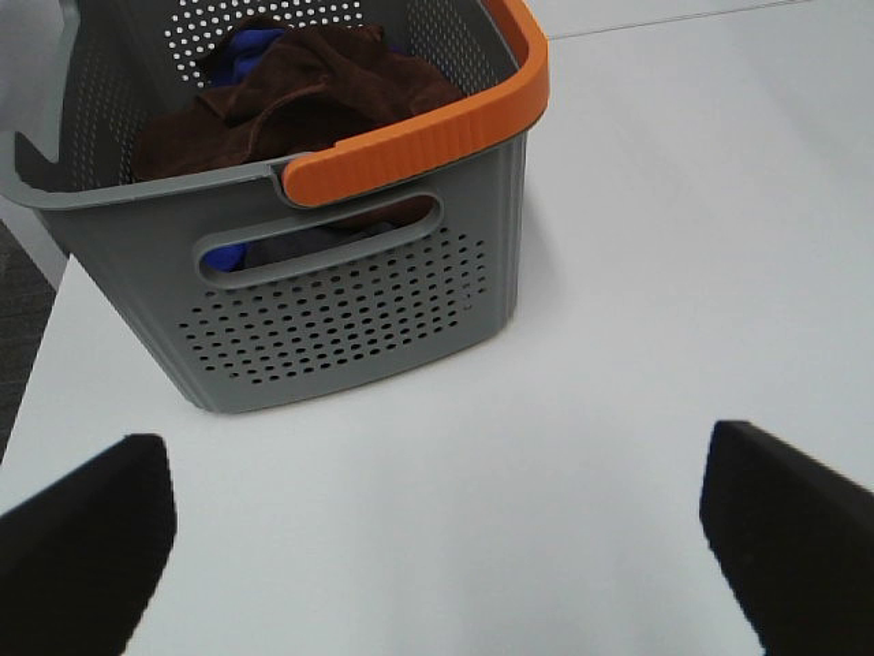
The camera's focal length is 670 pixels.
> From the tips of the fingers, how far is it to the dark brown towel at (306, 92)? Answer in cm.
38.4 centimeters
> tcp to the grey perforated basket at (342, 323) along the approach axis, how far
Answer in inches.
9.8 inches
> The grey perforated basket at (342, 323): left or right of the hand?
left
